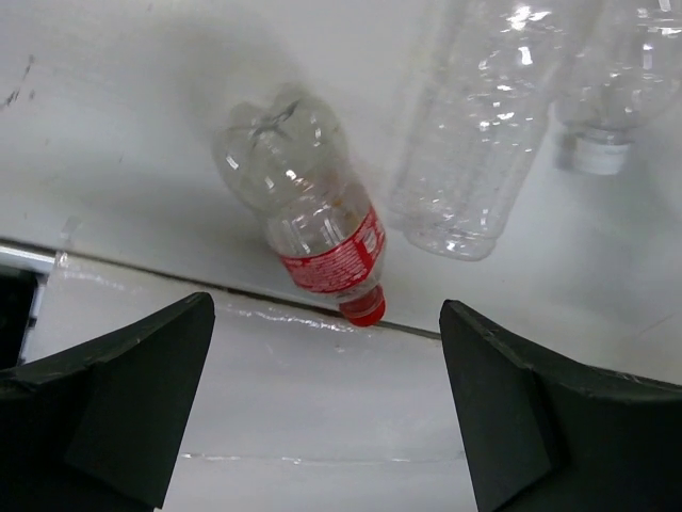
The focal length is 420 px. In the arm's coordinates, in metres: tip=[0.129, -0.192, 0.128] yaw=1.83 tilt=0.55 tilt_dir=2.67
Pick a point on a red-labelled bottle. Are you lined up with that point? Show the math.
Red-labelled bottle: pixel (314, 229)
Spot straight below the gripper: (269, 223)
Offset right in the picture ~ 0.020 m
Offset up in the picture ~ -0.002 m
Picture right, in the arm's axes = (cos(yaw), sin(yaw)) = (cos(1.83), sin(1.83)) = (-0.256, 0.967)
Picture up, in the arm's axes = (-sin(yaw), cos(yaw)) = (-0.967, -0.256)
Move = offset right * picture right + offset up * picture up = 0.020 * (-0.256, 0.967) + (-0.002) * (-0.967, -0.256) = (-0.003, 0.020) m
Goal = tip + move = (0.129, -0.192) + (-0.003, 0.020) = (0.126, -0.172) m
Length of the move = sqrt((-0.003)**2 + 0.020**2) = 0.02022 m
Lined up (within 0.02 m)? 0.02022 >= 0.02, so no
